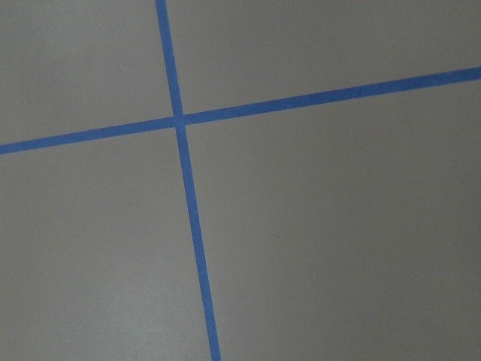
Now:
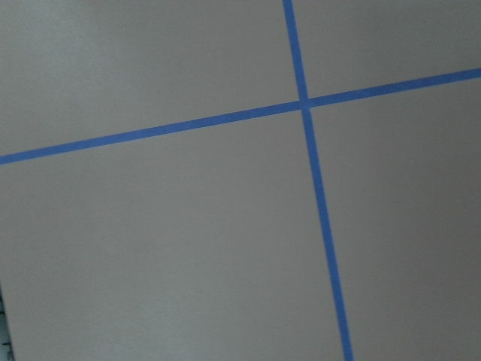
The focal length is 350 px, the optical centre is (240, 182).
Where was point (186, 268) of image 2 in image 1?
[65, 287]
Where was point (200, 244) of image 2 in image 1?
[77, 264]
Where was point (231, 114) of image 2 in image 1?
[104, 129]
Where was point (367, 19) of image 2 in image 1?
[249, 23]
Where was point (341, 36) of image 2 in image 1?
[219, 43]
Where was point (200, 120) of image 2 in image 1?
[73, 135]
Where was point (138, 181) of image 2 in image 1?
[16, 196]
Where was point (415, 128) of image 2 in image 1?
[299, 154]
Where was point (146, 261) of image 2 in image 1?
[28, 277]
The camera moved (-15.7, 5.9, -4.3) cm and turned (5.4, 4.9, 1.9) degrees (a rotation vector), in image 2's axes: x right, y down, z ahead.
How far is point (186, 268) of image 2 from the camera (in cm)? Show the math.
Same point in image 1: (65, 287)
Lens distortion: small
Corrected for the turn = (65, 287) rotated by (-5.4, -4.9, -1.9) degrees = (23, 337)
Shift in x = 23 - 186 = -163 px
Pixels from centre = 23 - 240 = -217 px
Depth = (focal length × move right - pixels from centre × move ahead) / shift = (350 × (-15.7) - (-217) × (-4.3)) / (-163) = (-5495 - 933.1) / (-163) = -6428.1 / (-163) = 39.4 cm
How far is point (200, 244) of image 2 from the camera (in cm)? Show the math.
Same point in image 1: (77, 264)
Lens distortion: small
Corrected for the turn = (77, 264) rotated by (-5.4, -4.9, -1.9) degrees = (37, 311)
Shift in x = 37 - 200 = -163 px
Pixels from centre = 37 - 240 = -203 px
Depth = (focal length × move right - pixels from centre × move ahead) / shift = (350 × (-15.7) - (-203) × (-4.3)) / (-163) = (-5495 - 872.9) / (-163) = -6367.9 / (-163) = 39.1 cm
